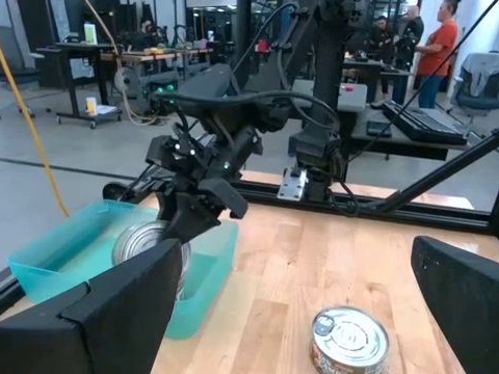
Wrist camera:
**What is the full left/right, up/down, forward/back move of the jaws toward the salmon can at (349, 336)? [mm]**
right 84 mm, down 227 mm and forward 203 mm

**How much more forward travel do the fingers need to be level with the tin at (139, 238)? [mm]**
259 mm

**Must the jaws be moved left so they line up with the tin at (139, 238)? Reply YES or NO.**
YES

